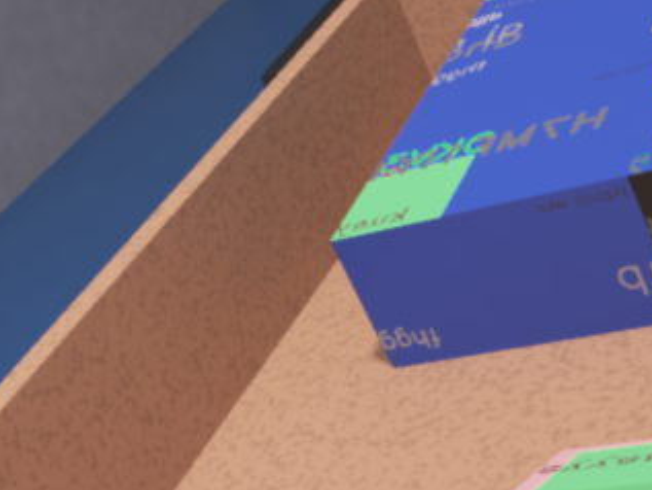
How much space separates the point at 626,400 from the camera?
0.518 m

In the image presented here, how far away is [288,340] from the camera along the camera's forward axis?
25.85 inches

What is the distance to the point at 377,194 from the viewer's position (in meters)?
0.595

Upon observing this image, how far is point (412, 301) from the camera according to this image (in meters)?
0.580

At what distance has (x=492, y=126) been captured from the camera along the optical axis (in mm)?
602

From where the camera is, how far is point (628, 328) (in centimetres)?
55.6

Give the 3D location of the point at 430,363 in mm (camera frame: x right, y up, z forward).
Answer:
(36, -41, 591)

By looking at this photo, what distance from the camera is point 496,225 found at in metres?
0.551

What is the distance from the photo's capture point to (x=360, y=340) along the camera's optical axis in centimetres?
63.0

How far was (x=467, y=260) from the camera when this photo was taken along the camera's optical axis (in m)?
0.563
